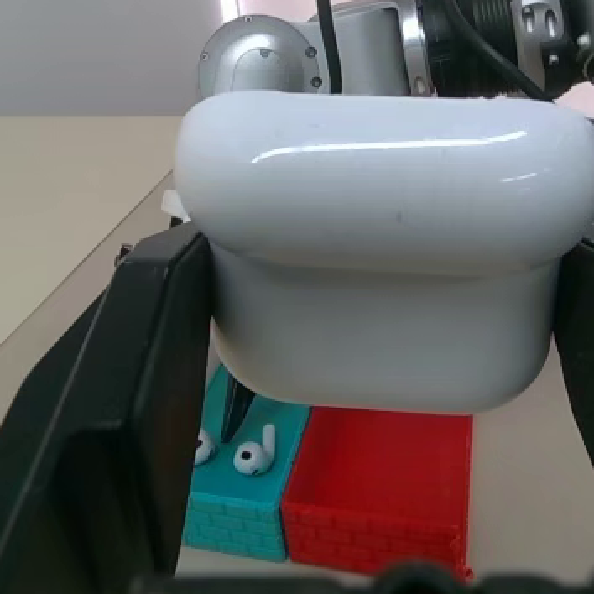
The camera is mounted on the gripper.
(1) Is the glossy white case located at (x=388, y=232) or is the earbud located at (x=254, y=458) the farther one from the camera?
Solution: The earbud.
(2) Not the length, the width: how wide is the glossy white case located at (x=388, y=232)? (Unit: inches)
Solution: 1.7 inches.
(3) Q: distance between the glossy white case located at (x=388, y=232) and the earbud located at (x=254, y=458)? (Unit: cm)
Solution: 25.4 centimeters.
